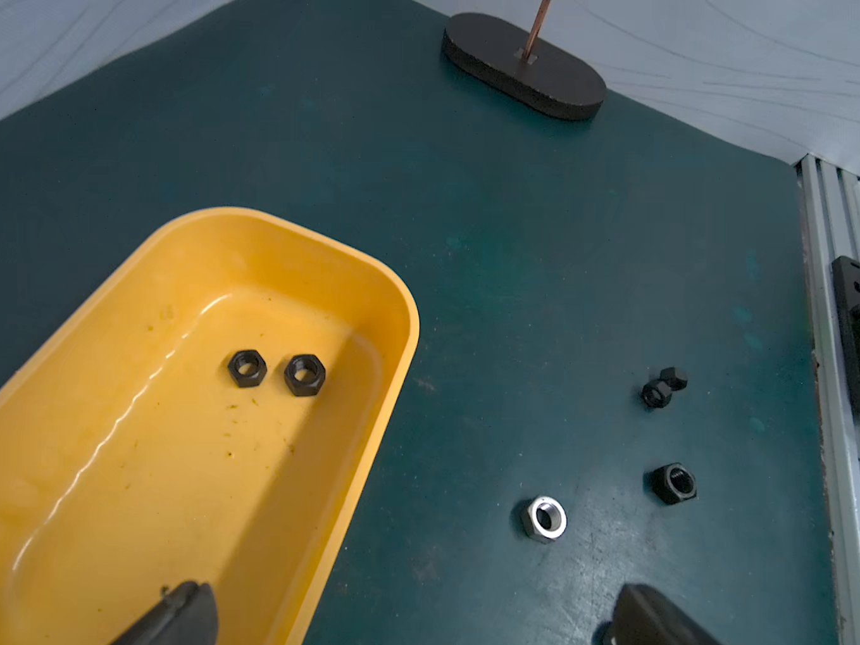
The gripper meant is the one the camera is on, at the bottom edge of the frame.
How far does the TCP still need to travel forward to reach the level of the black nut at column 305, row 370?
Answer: 0.194 meters
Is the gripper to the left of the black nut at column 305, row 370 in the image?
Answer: no
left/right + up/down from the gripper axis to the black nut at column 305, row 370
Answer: left 0.074 meters, then down 0.044 meters
